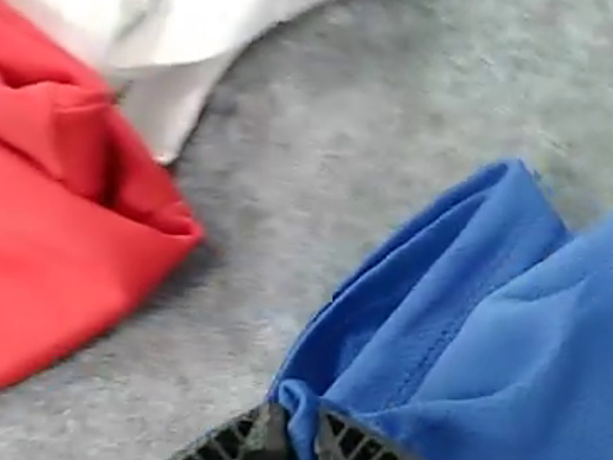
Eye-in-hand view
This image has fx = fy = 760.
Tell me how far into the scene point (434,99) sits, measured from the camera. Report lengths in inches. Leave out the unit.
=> 9
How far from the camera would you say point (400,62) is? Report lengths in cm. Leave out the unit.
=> 23
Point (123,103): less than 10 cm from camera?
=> No
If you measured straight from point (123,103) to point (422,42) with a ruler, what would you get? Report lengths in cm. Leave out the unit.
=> 9
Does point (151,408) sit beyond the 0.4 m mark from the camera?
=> No
